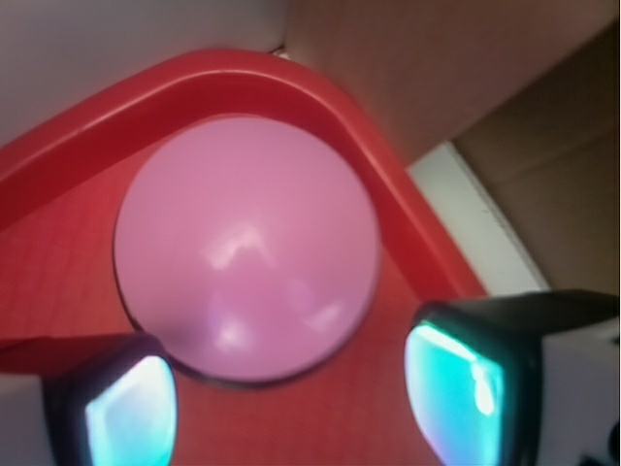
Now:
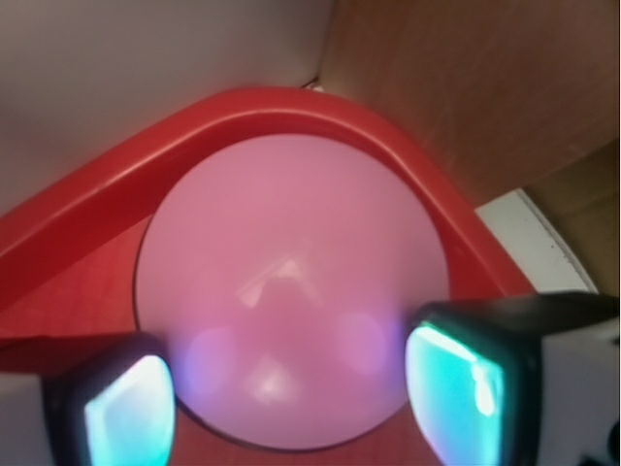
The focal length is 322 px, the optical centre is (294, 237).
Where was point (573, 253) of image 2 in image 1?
[505, 218]
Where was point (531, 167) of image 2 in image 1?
[444, 128]
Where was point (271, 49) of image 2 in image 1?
[236, 16]
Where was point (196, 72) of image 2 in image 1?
[167, 33]
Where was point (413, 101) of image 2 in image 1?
[357, 69]
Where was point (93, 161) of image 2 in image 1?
[74, 108]
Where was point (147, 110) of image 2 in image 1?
[122, 64]
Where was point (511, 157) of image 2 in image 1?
[430, 120]
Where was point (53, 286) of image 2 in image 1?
[36, 218]
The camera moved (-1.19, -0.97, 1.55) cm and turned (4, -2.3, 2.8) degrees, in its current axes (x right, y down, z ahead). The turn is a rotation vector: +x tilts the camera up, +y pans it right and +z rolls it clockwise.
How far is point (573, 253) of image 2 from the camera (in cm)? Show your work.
In image 1: (505, 218)
Lens distortion: too large to triangulate
Depth by eye ~ 11.6 cm
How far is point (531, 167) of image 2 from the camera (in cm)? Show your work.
In image 1: (444, 128)
Lens distortion: too large to triangulate
Depth by eye ~ 7.2 cm
